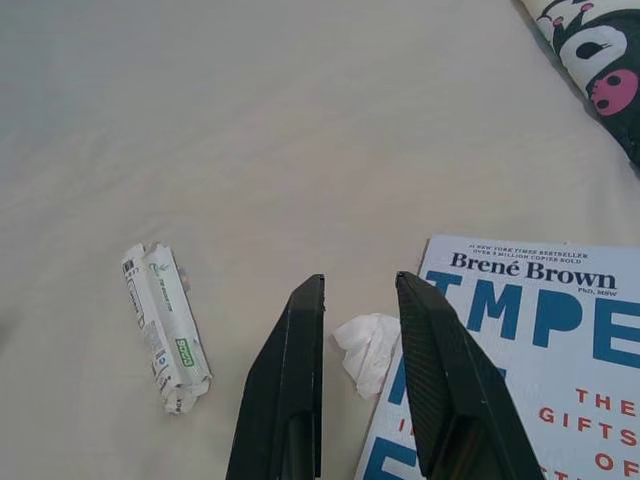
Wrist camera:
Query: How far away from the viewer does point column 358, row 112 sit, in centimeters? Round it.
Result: 41 cm.
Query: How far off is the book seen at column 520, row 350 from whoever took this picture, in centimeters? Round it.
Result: Roughly 24 cm from the viewpoint.
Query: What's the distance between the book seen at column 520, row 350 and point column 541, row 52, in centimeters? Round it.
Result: About 34 cm apart.
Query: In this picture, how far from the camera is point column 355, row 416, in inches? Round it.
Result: Looks like 10 in.
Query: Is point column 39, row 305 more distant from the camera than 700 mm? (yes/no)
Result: No.
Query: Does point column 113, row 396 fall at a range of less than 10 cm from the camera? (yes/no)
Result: No.
